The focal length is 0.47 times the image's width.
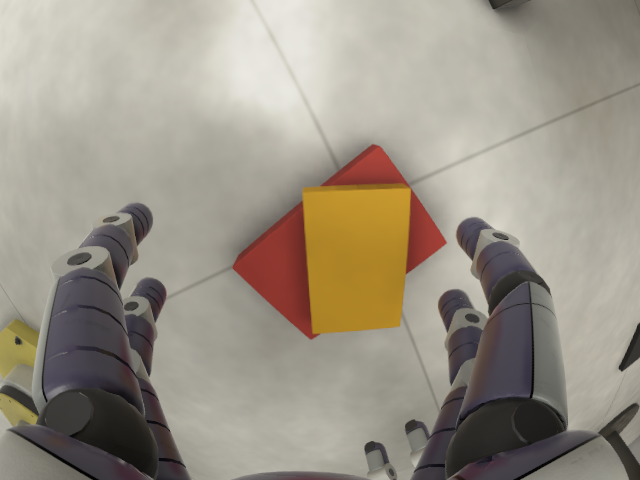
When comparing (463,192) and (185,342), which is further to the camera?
(185,342)

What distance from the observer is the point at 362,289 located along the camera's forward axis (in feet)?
1.196

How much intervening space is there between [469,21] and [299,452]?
0.928m

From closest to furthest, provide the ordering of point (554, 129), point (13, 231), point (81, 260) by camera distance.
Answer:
point (81, 260)
point (554, 129)
point (13, 231)

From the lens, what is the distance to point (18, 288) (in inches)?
16.91

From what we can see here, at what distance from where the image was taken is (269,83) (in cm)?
33.4

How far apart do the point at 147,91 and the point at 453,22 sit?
42.1 cm

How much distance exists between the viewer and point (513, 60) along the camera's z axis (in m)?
0.320

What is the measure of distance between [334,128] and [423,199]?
155 millimetres

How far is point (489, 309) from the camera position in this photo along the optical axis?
11.6 centimetres

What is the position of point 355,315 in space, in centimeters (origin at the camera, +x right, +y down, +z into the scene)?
(4.6, 9.7, 37.9)

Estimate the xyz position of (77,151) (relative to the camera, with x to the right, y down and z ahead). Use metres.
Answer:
(-0.372, -0.136, 0.344)

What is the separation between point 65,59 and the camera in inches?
11.26

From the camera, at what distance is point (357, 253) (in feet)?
1.135

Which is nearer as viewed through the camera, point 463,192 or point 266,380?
point 463,192

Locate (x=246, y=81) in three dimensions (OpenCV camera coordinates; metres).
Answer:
(-0.091, -0.196, 0.331)

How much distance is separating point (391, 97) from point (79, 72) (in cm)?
45.7

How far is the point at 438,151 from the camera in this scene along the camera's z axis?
1.222 ft

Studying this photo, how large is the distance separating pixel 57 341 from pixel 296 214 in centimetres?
31.1

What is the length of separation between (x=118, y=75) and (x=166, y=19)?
0.335 ft

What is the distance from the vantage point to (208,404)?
0.543 m

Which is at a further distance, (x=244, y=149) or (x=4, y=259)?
(x=4, y=259)

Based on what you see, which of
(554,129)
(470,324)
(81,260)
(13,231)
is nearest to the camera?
(81,260)
